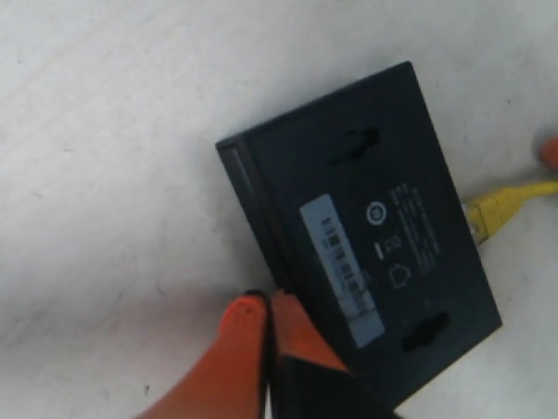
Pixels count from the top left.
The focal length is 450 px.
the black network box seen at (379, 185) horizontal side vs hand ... right
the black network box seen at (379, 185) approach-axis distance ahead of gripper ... 0.010 m
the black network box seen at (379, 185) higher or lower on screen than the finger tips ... higher
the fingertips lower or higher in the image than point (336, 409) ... higher
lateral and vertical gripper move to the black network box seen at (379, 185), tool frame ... right 0.027 m / up 0.035 m
